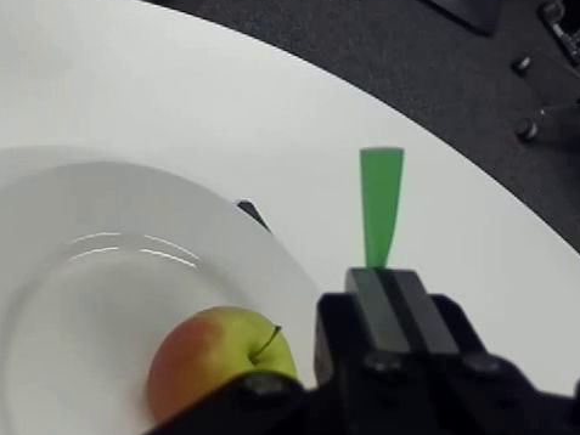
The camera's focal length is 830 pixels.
Operator: closer one? the surface at (326, 274) / the surface at (349, 41)
Robot: The surface at (326, 274).
Operator: How far is the surface at (344, 55) from me, looking through this camera (centimetres)?
Robot: 219.4 cm.
Operator: I want to know how far the surface at (567, 339) is from the camera. Use centimetres.
Robot: 70.1 cm.
Operator: Estimate the camera's range to the surface at (370, 47). Use centimetres.
Robot: 230.1 cm.
Operator: is the camera less than 30 cm away from the surface at (112, 412)
Robot: Nope.
